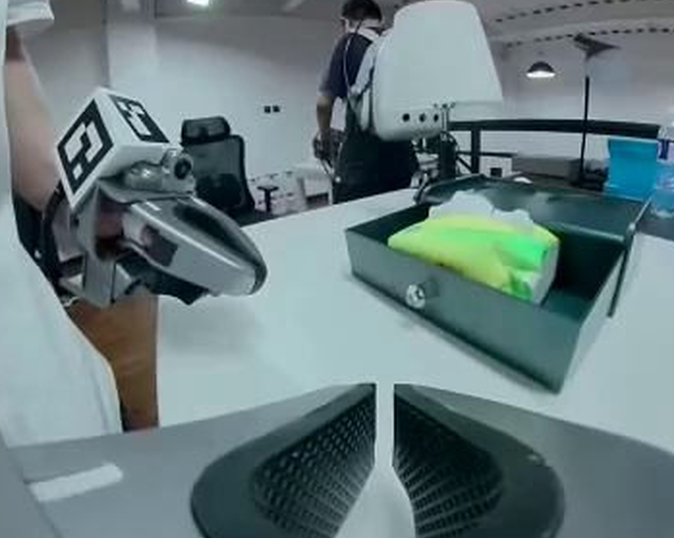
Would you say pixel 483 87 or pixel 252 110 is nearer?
pixel 483 87

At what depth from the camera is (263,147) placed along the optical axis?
142.00 inches

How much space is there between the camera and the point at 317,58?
3542 millimetres

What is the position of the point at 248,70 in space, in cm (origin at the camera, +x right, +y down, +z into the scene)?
(-121.4, -250.2, 323.6)

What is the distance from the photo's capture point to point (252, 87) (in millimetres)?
3328

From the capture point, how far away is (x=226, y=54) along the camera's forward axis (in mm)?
3066

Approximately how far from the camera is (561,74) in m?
3.27

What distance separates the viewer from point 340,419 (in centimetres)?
9.5

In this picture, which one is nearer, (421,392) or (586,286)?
(421,392)

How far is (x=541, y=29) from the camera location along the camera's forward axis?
299.1cm

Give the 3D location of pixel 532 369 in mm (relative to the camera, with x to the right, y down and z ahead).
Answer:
(122, 67, 157)

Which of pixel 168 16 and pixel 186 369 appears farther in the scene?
pixel 168 16

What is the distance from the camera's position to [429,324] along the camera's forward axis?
0.23 m

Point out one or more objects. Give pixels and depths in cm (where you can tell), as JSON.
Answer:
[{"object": "tissue pack", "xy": [485, 249], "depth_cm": 19.9}, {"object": "water bottle", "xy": [669, 172]}]

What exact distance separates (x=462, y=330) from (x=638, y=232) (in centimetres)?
18.3

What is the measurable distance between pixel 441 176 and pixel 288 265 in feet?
1.08

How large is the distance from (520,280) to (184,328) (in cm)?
29.8

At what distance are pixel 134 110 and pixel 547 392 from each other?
1.230 feet
